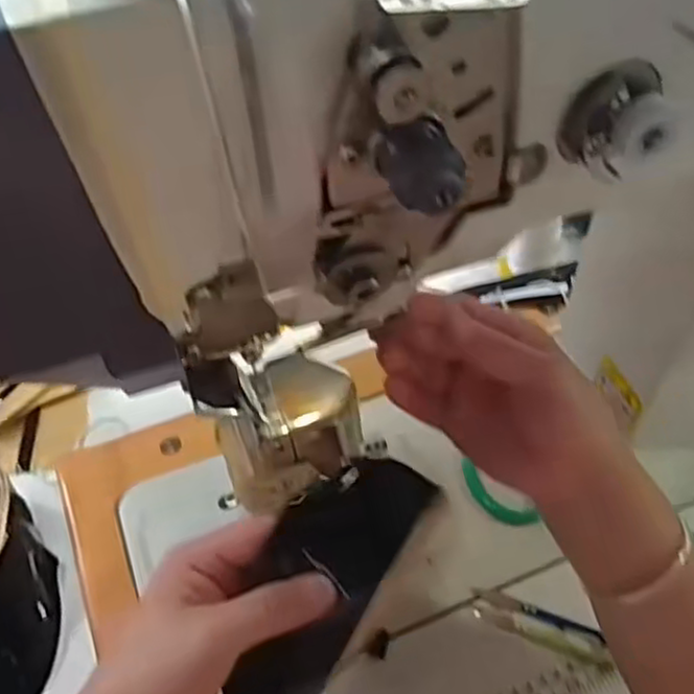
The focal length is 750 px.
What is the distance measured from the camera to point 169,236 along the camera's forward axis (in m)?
0.24

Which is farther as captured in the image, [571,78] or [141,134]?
[571,78]

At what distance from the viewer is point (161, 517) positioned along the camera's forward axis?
0.54 metres

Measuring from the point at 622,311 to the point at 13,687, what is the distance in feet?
1.56

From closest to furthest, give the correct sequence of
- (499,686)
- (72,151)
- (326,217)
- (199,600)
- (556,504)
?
(72,151), (326,217), (199,600), (556,504), (499,686)

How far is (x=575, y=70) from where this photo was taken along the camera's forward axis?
25.1 cm

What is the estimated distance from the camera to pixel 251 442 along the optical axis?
0.39 m

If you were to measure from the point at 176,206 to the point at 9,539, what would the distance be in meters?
0.39

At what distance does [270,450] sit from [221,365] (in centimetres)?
5.7

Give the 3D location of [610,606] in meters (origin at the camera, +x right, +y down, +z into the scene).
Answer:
(0.134, 0.132, 0.365)

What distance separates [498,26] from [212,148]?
0.292 feet

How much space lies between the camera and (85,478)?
57.1cm

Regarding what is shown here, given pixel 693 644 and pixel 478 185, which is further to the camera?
pixel 693 644

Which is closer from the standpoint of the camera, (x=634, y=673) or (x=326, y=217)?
(x=326, y=217)

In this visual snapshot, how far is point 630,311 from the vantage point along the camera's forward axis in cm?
49.1

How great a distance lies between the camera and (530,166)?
265mm

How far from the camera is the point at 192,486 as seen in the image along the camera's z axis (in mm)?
563

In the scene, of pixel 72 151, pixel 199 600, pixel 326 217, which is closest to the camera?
pixel 72 151

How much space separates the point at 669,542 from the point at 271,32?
290 mm

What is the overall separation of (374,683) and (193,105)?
15.08 inches

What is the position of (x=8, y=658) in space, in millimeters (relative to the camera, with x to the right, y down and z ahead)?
(-221, 206, 507)

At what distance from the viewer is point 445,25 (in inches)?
8.27

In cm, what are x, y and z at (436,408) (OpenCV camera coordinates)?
(4.6, 3.2, 38.0)
